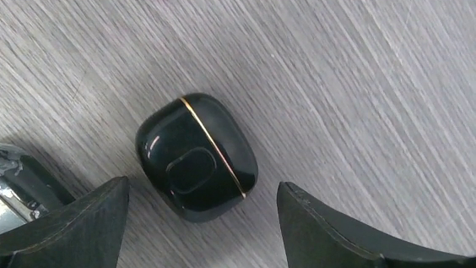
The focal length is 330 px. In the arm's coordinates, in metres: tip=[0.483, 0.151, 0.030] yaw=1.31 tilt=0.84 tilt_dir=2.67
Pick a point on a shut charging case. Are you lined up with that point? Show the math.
Shut charging case: pixel (196, 156)
Where the gripper would land if lowered vertically: (201, 189)
Offset right in the image ~ -0.005 m
Offset up in the image ~ 0.016 m
Image right, in the arm's axes = (cos(yaw), sin(yaw)) = (cos(1.31), sin(1.31)) = (0.258, 0.966)
Image up, in the arm's axes = (-sin(yaw), cos(yaw)) = (-0.966, 0.258)
Move = offset right * image right + offset up * image up = -0.005 * (0.258, 0.966) + 0.016 * (-0.966, 0.258) = (-0.017, -0.001) m
Goal = tip + move = (0.483, 0.151) + (-0.017, -0.001) = (0.466, 0.150) m
Length of the move = sqrt((-0.017)**2 + (-0.001)**2) = 0.017 m
Lined up (within 0.02 m)? 0.017 < 0.02, so yes
